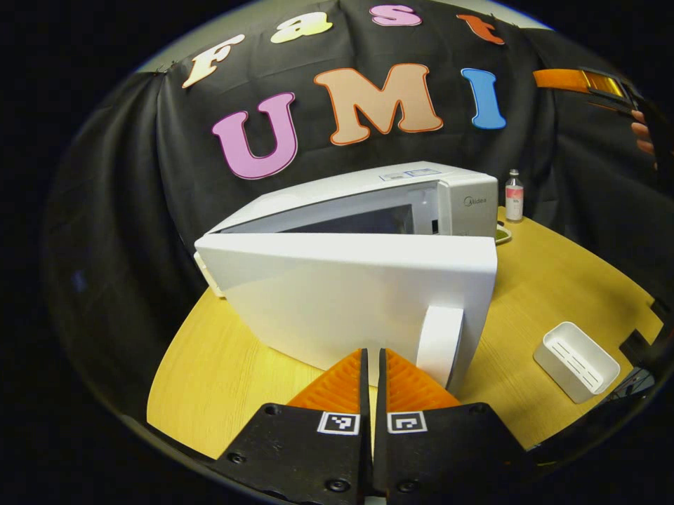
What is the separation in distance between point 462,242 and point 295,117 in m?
0.658

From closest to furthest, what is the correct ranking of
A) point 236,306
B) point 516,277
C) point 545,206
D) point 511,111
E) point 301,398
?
point 301,398, point 236,306, point 516,277, point 511,111, point 545,206

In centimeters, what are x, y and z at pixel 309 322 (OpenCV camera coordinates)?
(-2.7, 7.3, 19.7)

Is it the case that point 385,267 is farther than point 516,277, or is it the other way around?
point 516,277

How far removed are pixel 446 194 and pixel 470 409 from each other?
0.777ft

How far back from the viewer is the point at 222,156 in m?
0.613

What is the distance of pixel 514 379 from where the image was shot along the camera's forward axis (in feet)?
0.552

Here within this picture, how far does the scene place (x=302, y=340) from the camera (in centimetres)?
23.6

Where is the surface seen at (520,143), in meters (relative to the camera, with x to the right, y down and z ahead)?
(0.596, -0.438, 0.481)

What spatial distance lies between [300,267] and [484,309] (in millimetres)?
121

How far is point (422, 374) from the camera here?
0.319 feet

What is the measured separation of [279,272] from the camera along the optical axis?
0.172 metres

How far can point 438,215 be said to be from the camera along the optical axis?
262 millimetres

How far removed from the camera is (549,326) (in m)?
0.208

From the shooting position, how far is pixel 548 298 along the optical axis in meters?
0.255

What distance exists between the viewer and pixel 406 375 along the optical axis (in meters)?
0.099

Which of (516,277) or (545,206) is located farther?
(545,206)

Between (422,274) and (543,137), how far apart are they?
926 millimetres

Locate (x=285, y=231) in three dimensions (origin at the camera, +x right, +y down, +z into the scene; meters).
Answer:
(-0.064, -0.029, 0.270)

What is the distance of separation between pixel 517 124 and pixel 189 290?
4.444 ft

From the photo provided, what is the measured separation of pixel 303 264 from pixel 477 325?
12.1 cm

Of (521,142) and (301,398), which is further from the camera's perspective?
(521,142)

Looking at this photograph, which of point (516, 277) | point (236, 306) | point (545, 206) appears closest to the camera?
point (236, 306)
